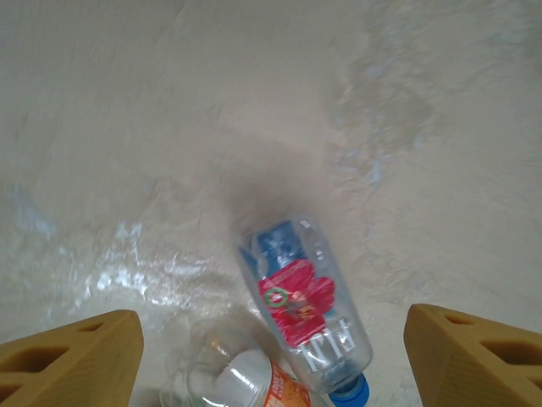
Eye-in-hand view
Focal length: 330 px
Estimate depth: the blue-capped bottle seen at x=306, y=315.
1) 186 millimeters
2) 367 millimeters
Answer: 1) 186 millimeters
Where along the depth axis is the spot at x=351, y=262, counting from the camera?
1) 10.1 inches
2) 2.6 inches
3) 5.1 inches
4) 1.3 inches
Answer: 1) 10.1 inches
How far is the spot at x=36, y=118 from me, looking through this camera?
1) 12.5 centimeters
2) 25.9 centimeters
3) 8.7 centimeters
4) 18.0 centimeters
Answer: 4) 18.0 centimeters
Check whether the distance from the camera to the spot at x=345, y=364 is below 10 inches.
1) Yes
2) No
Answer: 1) Yes
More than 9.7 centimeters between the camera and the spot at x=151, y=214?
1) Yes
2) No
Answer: 1) Yes
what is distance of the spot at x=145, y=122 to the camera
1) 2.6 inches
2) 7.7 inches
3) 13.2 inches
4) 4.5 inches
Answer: 2) 7.7 inches
